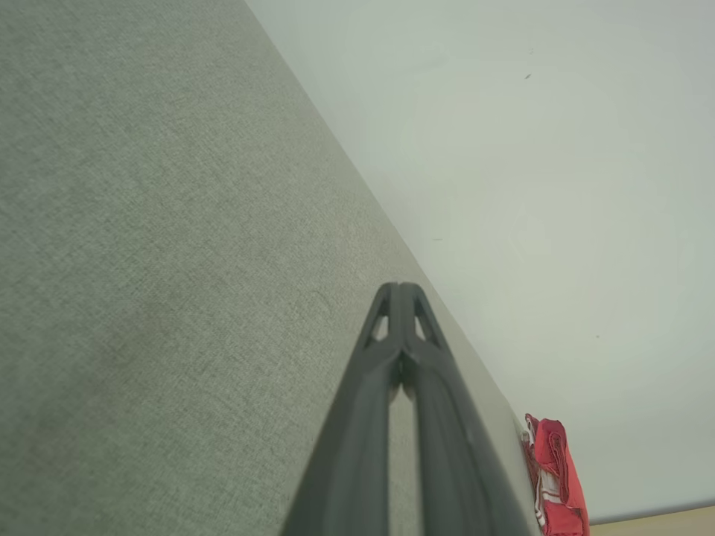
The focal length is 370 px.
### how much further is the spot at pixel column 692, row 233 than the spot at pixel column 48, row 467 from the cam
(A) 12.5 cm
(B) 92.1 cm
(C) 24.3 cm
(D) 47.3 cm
D

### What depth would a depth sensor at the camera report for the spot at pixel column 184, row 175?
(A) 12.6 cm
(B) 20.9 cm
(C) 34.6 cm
B

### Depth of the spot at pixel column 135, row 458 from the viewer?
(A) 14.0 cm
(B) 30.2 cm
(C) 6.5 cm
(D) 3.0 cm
A

